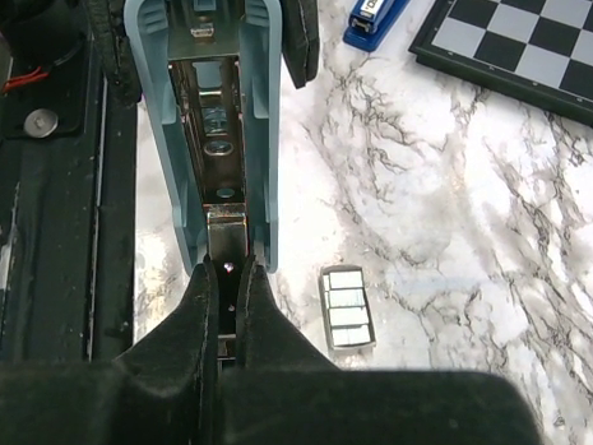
Which of the spot at (194, 198) or the spot at (74, 328) is the shorter distance from the camera? The spot at (194, 198) is nearer the lens.
From the camera's viewpoint, is the spot at (204, 180) closer in than the spot at (323, 212)? (yes/no) yes
Say the depth of the spot at (216, 315). A rough figure will do. Depth: 0.10 m.
I need to know if the spot at (23, 212) is closer than 0.26 m to the camera. (yes/no) no
